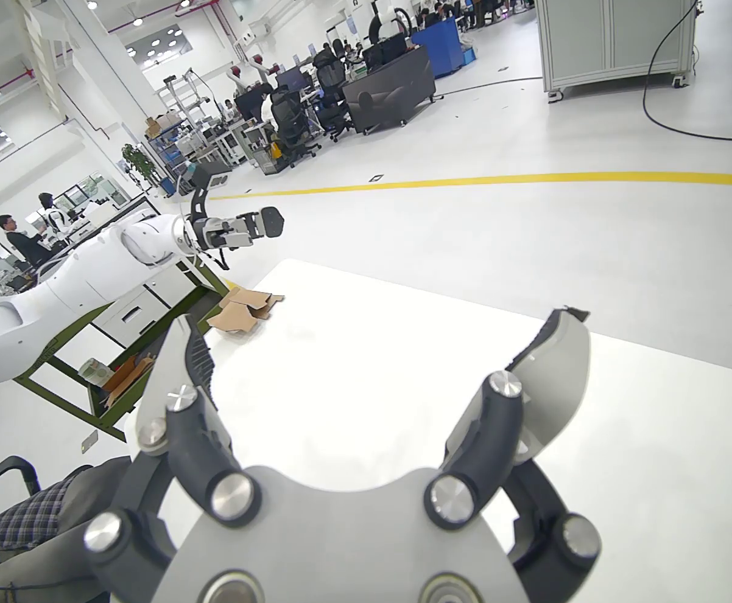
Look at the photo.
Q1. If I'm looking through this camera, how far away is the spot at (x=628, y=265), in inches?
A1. ~43.3 inches

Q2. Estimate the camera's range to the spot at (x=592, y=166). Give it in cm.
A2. ~158.4 centimetres

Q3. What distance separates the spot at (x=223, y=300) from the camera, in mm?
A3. ~788 millimetres

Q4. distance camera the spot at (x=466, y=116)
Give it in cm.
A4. ~277.8 centimetres

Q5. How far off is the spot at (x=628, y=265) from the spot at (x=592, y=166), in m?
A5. ~0.836 metres

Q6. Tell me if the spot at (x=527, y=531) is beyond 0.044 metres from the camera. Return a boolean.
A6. true

